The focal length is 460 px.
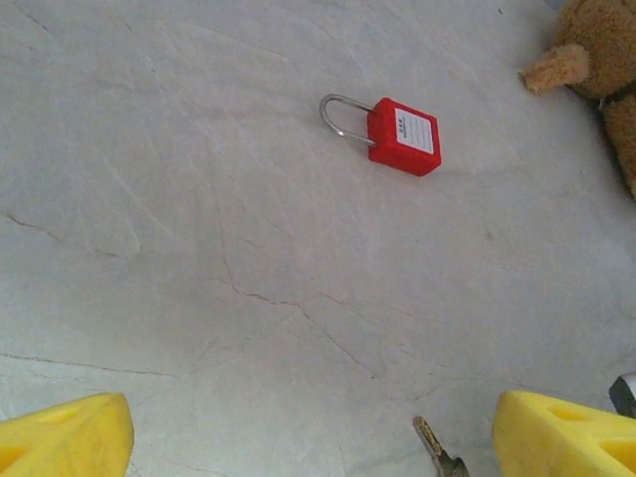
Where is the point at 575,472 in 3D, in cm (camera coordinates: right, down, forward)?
(3.9, 3.5, 6.8)

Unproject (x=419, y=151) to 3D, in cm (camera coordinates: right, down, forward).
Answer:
(6.5, -5.6, 29.4)

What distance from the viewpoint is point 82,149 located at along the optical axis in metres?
0.209

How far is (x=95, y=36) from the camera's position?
0.762 feet

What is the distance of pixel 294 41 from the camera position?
303 millimetres

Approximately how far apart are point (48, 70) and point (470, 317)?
27.5cm

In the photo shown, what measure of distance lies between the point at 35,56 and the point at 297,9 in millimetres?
172

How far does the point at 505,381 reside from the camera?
0.951 feet

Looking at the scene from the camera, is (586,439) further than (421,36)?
No

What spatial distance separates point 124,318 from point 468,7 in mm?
414

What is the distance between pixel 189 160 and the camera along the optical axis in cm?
23.4

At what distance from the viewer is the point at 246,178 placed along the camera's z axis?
248 millimetres

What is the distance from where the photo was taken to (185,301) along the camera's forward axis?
0.208 metres

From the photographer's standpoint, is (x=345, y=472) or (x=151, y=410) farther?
(x=345, y=472)

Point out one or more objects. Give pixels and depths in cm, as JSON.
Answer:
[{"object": "red padlock", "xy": [404, 137], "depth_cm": 29.1}, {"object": "brown teddy bear", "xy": [633, 71], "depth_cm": 42.6}, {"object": "key", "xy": [443, 464], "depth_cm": 24.5}]

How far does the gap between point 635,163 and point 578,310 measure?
0.176 meters

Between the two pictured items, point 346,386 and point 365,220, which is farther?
point 365,220

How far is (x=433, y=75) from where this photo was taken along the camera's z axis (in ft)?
1.201
